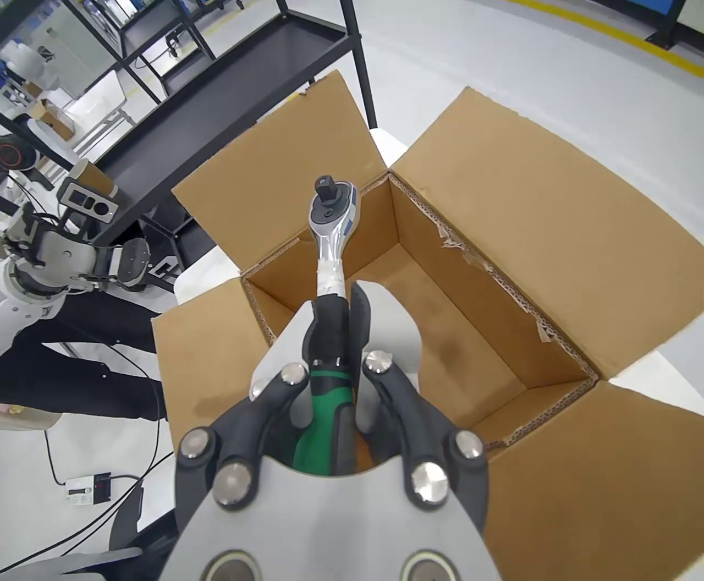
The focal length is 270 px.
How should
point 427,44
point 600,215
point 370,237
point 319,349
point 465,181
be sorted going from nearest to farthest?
point 319,349, point 600,215, point 465,181, point 370,237, point 427,44

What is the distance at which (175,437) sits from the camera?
9.65 inches

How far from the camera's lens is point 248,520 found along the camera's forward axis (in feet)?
0.170

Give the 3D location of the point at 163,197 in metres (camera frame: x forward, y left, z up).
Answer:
(0.581, 0.409, 0.216)

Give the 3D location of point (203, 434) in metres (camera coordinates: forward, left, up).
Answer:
(0.068, 0.037, -0.036)

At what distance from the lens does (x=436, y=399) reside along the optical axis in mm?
360

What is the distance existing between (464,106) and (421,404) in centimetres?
34.5

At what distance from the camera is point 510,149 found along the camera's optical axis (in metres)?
0.254

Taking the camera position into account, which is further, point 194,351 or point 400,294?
point 400,294

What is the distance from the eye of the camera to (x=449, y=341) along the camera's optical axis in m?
0.384

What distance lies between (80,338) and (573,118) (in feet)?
6.968

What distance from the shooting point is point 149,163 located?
0.610 meters

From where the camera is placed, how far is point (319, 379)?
104 mm

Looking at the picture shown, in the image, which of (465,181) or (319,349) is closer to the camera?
(319,349)

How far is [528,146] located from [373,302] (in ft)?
0.871

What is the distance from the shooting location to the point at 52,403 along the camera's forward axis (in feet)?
2.105

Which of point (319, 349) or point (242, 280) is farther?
point (242, 280)

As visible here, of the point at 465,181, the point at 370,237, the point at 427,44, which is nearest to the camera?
the point at 465,181

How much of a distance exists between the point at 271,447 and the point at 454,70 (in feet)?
6.877

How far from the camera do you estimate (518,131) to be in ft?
0.827

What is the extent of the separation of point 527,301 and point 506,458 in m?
0.132

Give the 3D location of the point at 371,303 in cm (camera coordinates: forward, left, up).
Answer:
(10.5, -1.0, -0.5)

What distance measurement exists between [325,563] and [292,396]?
0.038 metres
